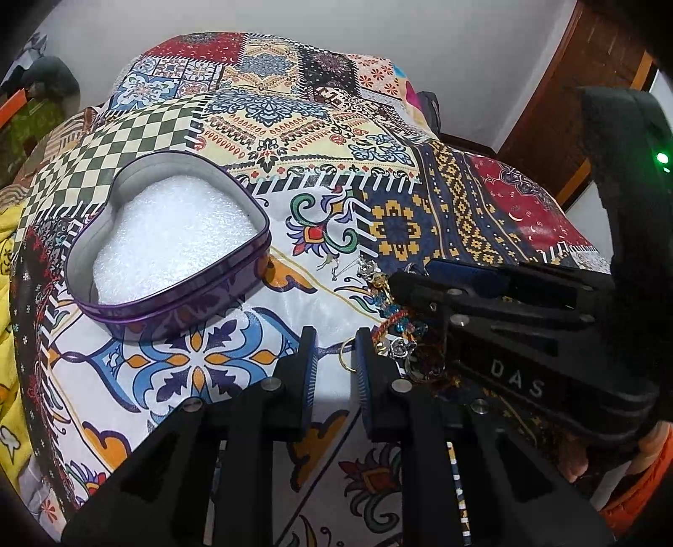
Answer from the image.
nearer the camera? point 344,143 or point 278,488 -> point 278,488
Looking at this photo, what's the depth of point 344,51? -> 1004 mm
whats closer to the camera point 274,287 or point 511,342 -> point 511,342
